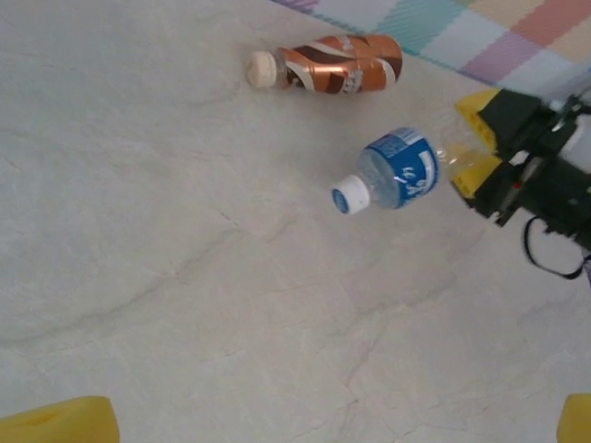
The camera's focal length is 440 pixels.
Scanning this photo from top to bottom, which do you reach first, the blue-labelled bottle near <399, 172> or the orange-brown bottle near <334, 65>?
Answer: the orange-brown bottle
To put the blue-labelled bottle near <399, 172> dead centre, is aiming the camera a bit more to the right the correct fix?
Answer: yes
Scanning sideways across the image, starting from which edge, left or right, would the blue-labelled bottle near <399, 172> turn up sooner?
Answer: right
